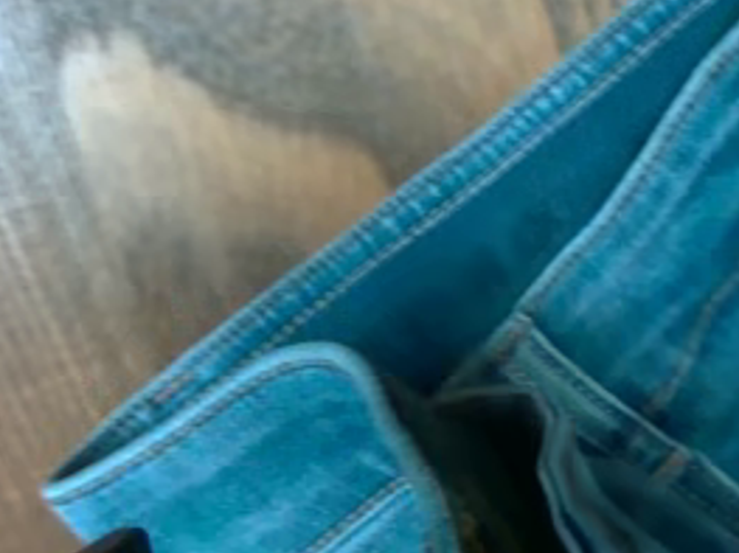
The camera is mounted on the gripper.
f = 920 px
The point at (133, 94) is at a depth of 0.193m.
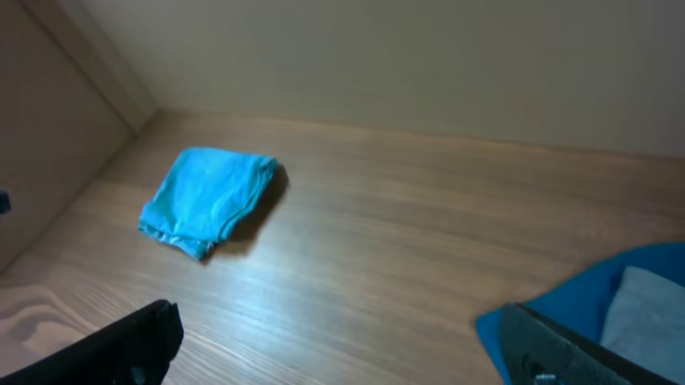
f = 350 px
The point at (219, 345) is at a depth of 0.548m.
